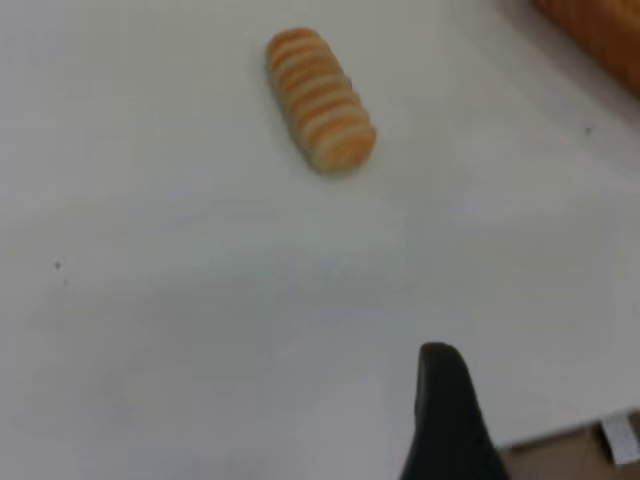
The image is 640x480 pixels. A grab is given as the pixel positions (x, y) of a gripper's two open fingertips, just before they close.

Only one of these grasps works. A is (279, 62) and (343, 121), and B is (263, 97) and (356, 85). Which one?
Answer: B

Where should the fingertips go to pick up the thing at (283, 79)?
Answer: [[276, 129], [355, 87]]

